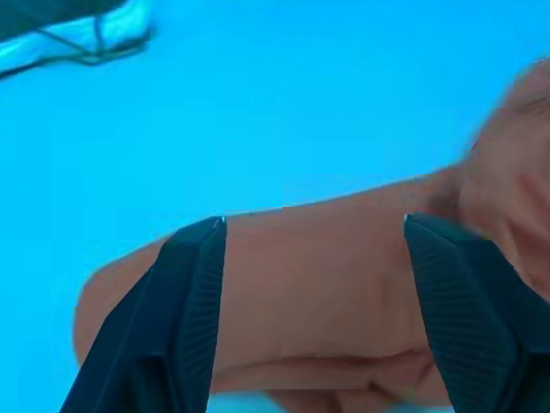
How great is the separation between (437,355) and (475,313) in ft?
0.07

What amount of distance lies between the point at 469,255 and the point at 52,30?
1.586ft

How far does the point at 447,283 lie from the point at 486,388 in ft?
0.07

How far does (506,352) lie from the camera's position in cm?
6.3

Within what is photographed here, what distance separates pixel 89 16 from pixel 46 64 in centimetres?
7.1

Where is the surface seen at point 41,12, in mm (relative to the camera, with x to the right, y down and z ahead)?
(-245, -204, 421)

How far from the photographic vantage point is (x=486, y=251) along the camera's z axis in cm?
7.9

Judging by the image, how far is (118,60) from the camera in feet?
1.43

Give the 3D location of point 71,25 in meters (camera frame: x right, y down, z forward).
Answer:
(-0.217, -0.193, 0.428)

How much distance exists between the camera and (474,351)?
0.237 ft

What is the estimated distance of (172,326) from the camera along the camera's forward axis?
0.218 feet

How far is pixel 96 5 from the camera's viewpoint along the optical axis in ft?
1.43

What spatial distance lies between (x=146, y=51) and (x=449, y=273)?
448 mm

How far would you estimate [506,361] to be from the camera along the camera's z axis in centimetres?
6.3

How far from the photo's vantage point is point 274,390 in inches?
6.67

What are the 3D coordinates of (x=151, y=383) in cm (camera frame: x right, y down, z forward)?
(-1.9, 2.8, 6.5)

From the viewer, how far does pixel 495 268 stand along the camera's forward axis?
0.07 metres

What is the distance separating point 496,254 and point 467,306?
1.3cm
